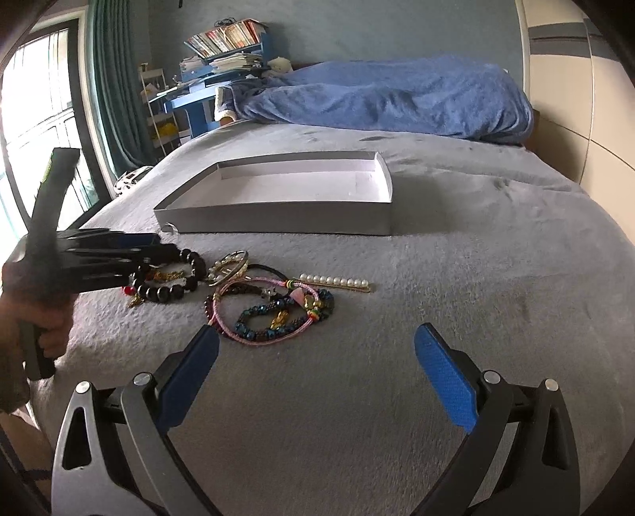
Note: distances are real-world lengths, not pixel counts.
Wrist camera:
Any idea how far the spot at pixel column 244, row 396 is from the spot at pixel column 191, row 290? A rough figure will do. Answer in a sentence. The estimated distance from the spot at pixel column 191, row 290 to the spot at pixel column 244, row 396 is 11 cm.
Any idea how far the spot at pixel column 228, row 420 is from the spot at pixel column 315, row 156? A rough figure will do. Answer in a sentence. The estimated distance from the spot at pixel column 315, row 156 to the spot at pixel column 228, row 420 is 38 cm.
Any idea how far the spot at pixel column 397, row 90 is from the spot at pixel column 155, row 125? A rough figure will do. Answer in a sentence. The estimated distance from the spot at pixel column 155, row 125 to the spot at pixel column 397, row 90 is 199 cm.
